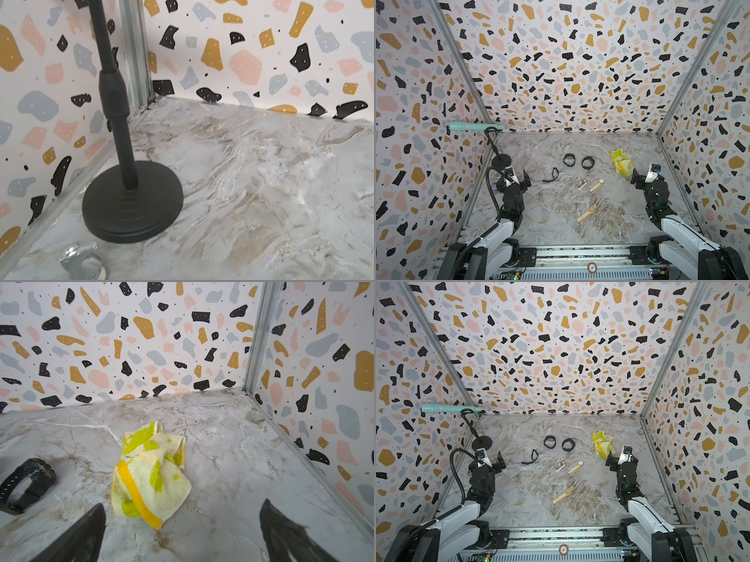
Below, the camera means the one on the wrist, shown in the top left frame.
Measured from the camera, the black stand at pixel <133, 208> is 32.9 centimeters away.
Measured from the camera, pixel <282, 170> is 38.3 centimeters away.
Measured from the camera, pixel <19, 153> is 38.0 centimeters away.
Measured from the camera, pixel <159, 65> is 56.3 centimeters away.
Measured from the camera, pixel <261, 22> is 46.8 centimeters away.
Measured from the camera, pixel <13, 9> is 35.0 centimeters away.
